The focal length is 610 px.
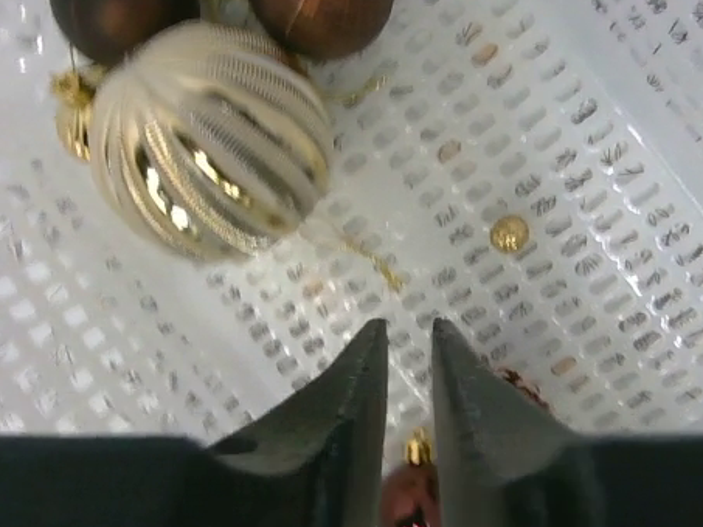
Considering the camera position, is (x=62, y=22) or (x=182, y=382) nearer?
(x=62, y=22)

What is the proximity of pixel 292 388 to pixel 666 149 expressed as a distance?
18.0cm

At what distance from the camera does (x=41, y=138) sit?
27.1cm

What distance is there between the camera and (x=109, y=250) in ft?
0.92

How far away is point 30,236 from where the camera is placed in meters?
0.29

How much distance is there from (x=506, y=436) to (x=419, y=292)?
0.17m

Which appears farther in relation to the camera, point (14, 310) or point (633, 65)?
point (14, 310)

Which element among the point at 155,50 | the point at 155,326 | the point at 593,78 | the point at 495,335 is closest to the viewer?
the point at 155,50

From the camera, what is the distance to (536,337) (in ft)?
0.78

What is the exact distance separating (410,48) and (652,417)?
0.565 ft

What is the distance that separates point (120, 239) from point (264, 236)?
111 mm

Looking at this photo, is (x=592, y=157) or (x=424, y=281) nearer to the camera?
(x=592, y=157)

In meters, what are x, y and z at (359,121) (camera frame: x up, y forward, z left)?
(0.055, 0.236, -0.003)

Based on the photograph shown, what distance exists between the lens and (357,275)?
0.25m

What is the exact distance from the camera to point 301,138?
0.19 metres

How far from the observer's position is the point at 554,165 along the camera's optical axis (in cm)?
22.1

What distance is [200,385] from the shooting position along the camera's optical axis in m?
0.28

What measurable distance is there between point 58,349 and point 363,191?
170mm

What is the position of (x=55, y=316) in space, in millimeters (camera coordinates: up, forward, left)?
(-25, 297, 137)

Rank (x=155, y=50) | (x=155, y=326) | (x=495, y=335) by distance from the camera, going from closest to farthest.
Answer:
(x=155, y=50)
(x=495, y=335)
(x=155, y=326)

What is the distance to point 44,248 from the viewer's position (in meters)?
0.29

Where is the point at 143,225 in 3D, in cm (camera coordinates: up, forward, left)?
(1.2, 19.4, 6.3)

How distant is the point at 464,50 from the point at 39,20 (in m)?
0.16
